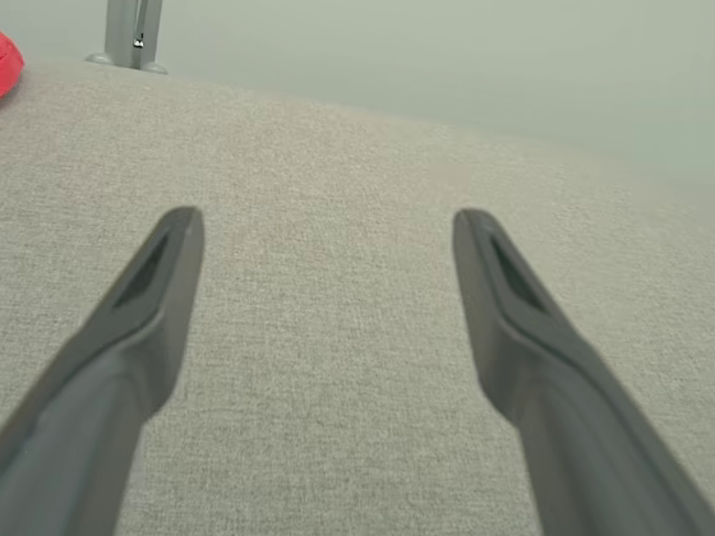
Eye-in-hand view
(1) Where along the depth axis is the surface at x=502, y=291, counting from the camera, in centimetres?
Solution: That's 9cm.
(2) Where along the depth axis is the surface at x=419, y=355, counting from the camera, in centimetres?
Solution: That's 28cm.
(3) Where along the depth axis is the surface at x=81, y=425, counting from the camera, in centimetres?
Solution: That's 6cm.
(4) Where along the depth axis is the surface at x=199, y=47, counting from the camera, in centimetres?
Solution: That's 75cm.
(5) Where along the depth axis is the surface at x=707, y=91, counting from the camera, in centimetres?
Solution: That's 88cm.
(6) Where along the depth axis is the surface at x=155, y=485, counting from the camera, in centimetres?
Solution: That's 21cm.
